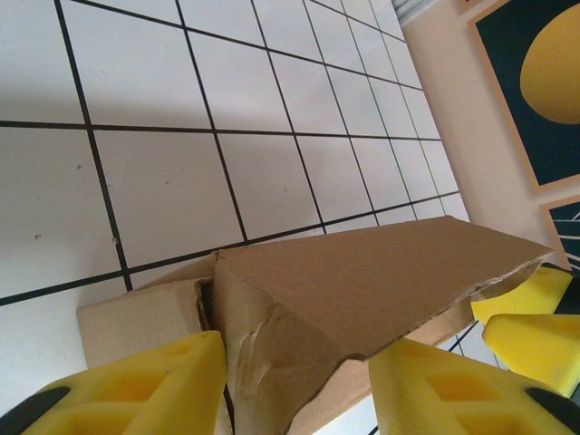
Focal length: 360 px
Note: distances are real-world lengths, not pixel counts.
Any idea how far point (489,95) is from point (29,95)?
Answer:
67.3 centimeters.
So how far away from us is point (318,98) in this picture?
Answer:
42.7 centimeters.
Which is closer to where the photo was taken from, point (66,297) or point (489,95)?
Answer:
Point (66,297).
How far away does point (85,258) sit from the point where this was shot?
Answer:
21.5 centimeters.
distance from point (474,382) to point (41,265)?
Answer:
21.7 centimeters.
Tell me the distance from the camera to point (29,95).
Answer:
21.9 centimeters.
